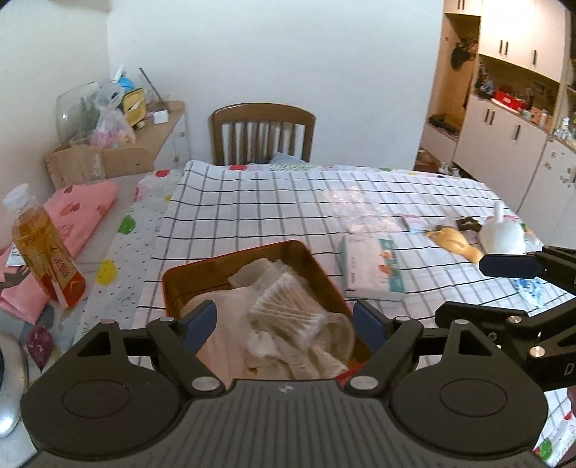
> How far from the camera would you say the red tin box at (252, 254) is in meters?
0.34 metres
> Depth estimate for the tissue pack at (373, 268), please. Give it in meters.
0.37 metres
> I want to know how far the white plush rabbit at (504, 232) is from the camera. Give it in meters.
0.39 metres
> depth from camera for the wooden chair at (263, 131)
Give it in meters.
1.17 metres
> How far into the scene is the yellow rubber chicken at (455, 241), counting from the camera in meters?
0.42 metres
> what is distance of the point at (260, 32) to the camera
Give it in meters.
0.91 metres
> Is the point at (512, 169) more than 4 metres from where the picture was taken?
No
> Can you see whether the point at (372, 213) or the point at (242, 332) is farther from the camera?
The point at (372, 213)
